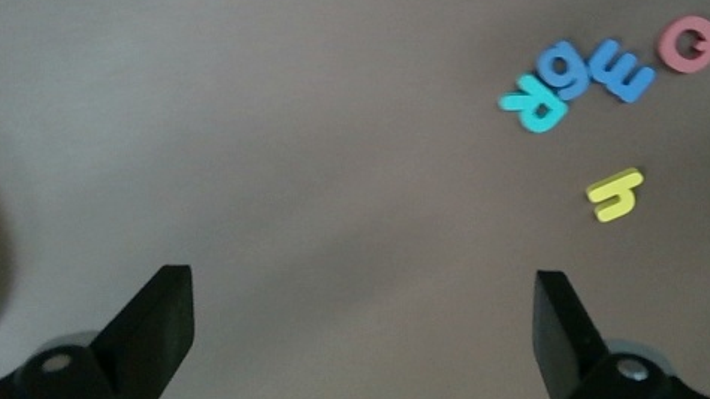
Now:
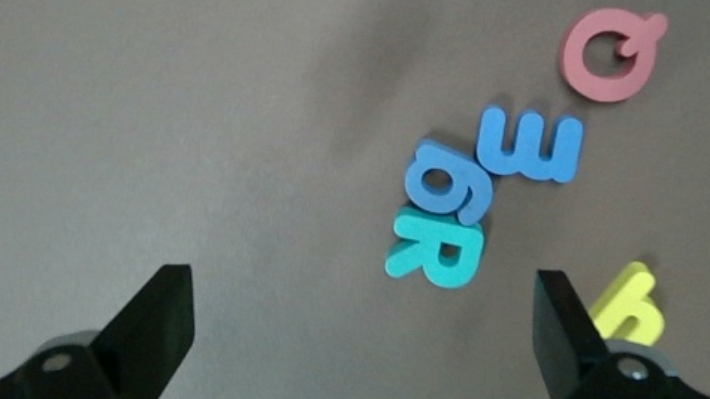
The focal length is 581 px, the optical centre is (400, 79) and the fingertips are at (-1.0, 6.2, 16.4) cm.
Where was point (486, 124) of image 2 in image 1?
[603, 48]
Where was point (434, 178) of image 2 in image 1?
[557, 63]
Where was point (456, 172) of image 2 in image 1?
[573, 66]
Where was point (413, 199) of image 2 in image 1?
[539, 69]
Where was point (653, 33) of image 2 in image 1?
out of view
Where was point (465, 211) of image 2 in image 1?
[565, 91]
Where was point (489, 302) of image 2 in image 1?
[545, 150]
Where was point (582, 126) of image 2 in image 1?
[654, 75]
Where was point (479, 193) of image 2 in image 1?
[578, 84]
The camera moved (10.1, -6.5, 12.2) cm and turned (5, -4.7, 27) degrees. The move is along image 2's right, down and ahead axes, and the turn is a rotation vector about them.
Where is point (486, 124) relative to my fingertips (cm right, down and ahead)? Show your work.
Match in image 1: (603, 48)
Lens distortion: small
Without the rotation = (603, 48) rotated by (-5, 4.7, -27) degrees = (629, -5)
Shift in x = 629 - 486 = 143 px
Pixels from centre = 629 - 400 = 229 px
Depth = (focal length * move right - pixels from centre * move ahead) / shift = (581 * 10.1 - 229 * 12.2) / 143 = (5868.1 - 2793.8) / 143 = 3074.3 / 143 = 21.5 cm
Right of the camera = (x - centre x) * depth / focal length = (486 - 400) * 21.5 / 581 = 3.2 cm
Down from the camera = (y - centre y) * depth / focal length = (124 - 79) * 21.5 / 581 = 1.7 cm
Offset = (right, down, depth) - fingertips = (3.2, 1.7, 21.5) - (-1.0, 6.2, 16.4) = (4.2, -4.5, 5.1) cm
Between the fingers? no
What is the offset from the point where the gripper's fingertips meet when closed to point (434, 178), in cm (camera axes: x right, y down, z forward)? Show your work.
Match in image 1: (557, 63)
Lens distortion: small
Without the rotation = (557, 63) rotated by (-5, 4.7, -27) degrees = (594, 30)
Shift in x = 594 - 434 = 160 px
Pixels from centre = 594 - 400 = 194 px
Depth = (focal length * move right - pixels from centre * move ahead) / shift = (581 * 10.1 - 194 * 12.2) / 160 = (5868.1 - 2366.8) / 160 = 3501.3 / 160 = 21.9 cm
Right of the camera = (x - centre x) * depth / focal length = (434 - 400) * 21.9 / 581 = 1.3 cm
Down from the camera = (y - centre y) * depth / focal length = (178 - 79) * 21.9 / 581 = 3.7 cm
Offset = (right, down, depth) - fingertips = (1.3, 3.7, 21.9) - (-1.0, 6.2, 16.4) = (2.3, -2.5, 5.5) cm
Between the fingers? no
